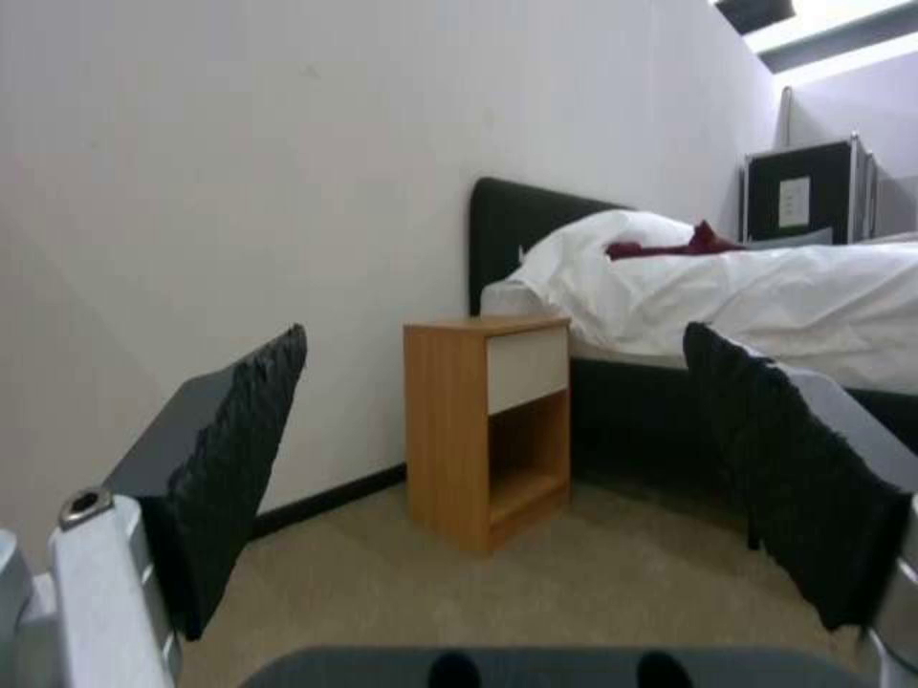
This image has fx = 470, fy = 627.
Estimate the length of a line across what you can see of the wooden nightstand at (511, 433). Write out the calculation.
Actual size ≈ 48.3 cm
Edges: (406, 435), (569, 433)
Apparent size = √((569 − 406)² + (435 − 433)²) = 163 px
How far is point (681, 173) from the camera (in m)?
3.093
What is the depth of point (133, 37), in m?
1.030
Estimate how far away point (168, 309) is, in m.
1.100
